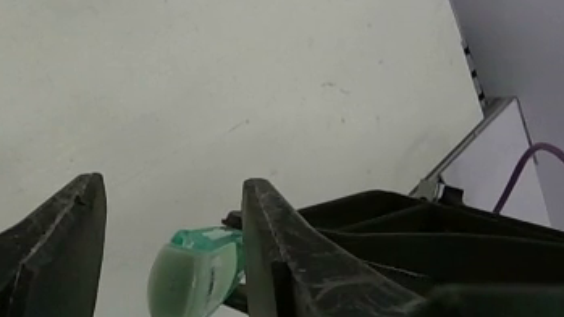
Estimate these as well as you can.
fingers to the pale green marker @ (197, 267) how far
Around 2.1 cm to the pale green marker @ (197, 267).
